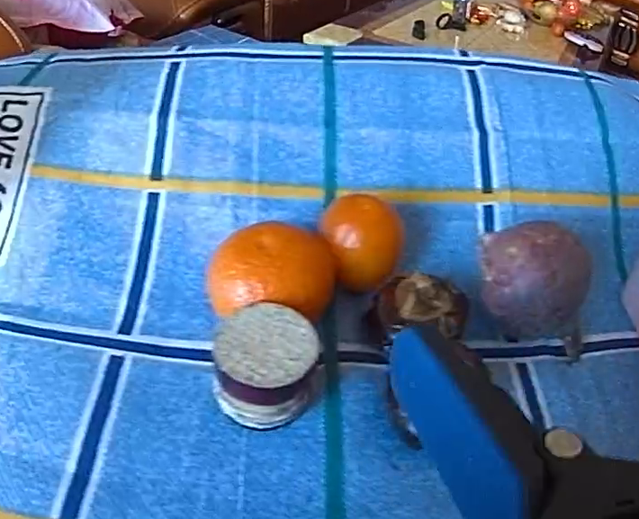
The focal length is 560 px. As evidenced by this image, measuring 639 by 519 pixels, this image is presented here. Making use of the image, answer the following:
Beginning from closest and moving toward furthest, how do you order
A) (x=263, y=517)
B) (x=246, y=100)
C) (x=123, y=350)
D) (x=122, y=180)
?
(x=263, y=517)
(x=123, y=350)
(x=122, y=180)
(x=246, y=100)

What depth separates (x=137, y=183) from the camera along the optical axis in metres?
0.24

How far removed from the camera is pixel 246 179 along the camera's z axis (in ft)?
0.80

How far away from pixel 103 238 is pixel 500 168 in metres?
0.19

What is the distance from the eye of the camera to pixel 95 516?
0.14 meters

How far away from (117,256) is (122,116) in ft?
0.23

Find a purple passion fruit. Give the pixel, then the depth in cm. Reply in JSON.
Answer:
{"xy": [534, 280], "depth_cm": 19.7}

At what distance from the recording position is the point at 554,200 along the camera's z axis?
262mm

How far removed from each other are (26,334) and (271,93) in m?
0.16

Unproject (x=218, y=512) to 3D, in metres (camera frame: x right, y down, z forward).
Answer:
(-0.026, 0.079, 0.157)

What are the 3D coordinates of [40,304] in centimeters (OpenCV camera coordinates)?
(-11.1, 2.1, 20.3)

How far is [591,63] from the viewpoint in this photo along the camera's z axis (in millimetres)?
1466

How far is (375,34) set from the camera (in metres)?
1.45

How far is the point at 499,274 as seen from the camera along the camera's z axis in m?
0.20

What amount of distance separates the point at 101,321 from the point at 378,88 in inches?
6.75

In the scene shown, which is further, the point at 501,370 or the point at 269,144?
the point at 269,144

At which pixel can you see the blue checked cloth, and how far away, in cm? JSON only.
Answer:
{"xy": [88, 455], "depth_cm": 16.0}

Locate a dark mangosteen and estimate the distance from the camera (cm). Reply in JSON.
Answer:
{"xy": [421, 302], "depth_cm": 20.3}

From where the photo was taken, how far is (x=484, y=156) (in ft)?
0.86

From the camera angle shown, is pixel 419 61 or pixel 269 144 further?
pixel 419 61
